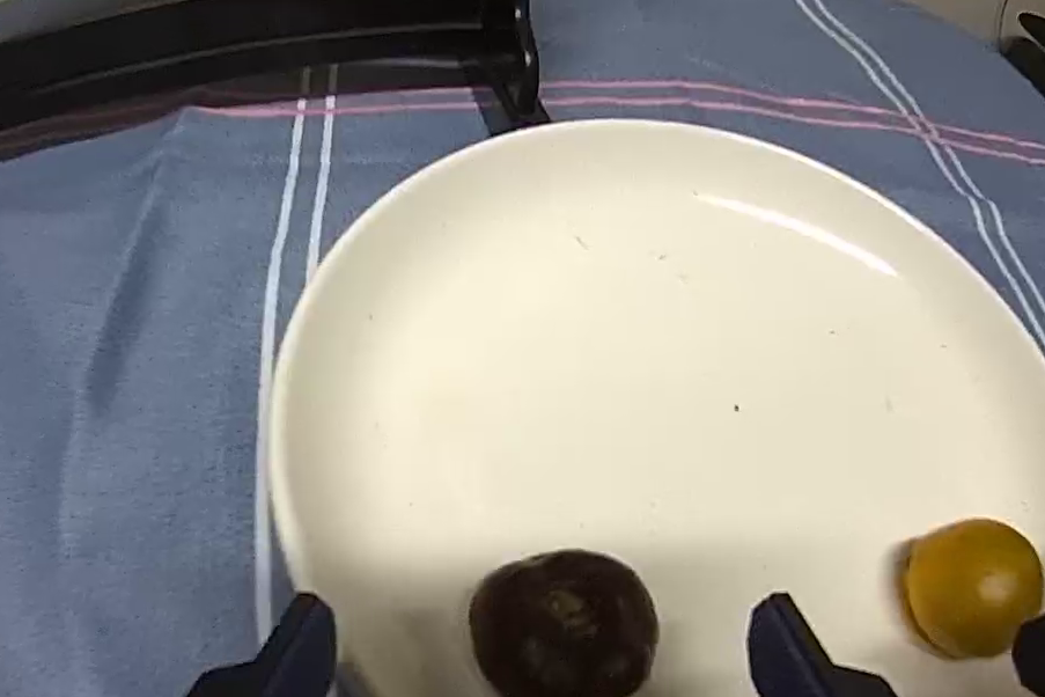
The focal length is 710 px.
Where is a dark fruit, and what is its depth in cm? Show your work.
Pixel: (566, 633)
Edges: (474, 655), (656, 619)
Size in pixels = sqrt((656 - 474)^2 + (655 - 619)^2) = 186 px
Actual size ≈ 4.1 cm
Depth = focal length * actual size / size in pixels = 710 * 4.1 / 186 = 15.7 cm
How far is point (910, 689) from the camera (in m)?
0.170
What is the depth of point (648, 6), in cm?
35.7
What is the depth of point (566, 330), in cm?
22.4
